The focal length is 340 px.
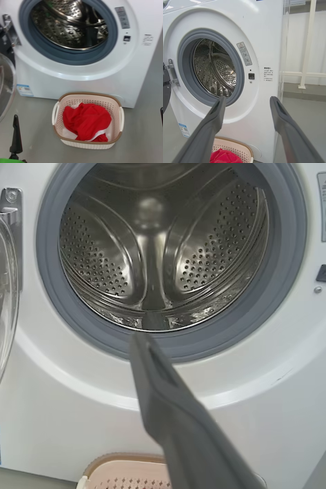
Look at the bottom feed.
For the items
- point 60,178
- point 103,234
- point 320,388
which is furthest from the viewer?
point 103,234

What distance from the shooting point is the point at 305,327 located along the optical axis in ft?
1.718

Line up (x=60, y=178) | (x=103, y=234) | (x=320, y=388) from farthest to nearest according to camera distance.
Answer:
(x=103, y=234)
(x=320, y=388)
(x=60, y=178)

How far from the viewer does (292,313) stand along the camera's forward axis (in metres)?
0.513

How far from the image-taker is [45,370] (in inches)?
19.88

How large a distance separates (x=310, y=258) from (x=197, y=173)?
0.355 meters

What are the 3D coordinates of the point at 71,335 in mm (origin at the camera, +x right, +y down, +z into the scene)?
(-136, 17, 502)

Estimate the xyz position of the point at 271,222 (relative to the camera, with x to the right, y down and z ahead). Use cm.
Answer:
(13.3, -13.0, 46.6)

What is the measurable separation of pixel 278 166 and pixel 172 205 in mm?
380

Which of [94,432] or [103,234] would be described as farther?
[103,234]

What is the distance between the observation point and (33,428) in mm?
558

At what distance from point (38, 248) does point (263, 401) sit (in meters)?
0.394

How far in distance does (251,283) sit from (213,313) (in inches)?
2.62

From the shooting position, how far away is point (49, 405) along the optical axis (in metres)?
0.536

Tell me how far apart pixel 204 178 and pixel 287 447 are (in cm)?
52.1

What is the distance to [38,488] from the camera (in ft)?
2.032

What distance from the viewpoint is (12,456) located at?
0.590 metres

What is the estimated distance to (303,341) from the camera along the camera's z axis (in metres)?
0.531

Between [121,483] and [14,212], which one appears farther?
[121,483]

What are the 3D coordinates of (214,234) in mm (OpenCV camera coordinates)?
(112, -203, 799)

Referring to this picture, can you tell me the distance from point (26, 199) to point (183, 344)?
0.303 m

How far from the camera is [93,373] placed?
534 millimetres
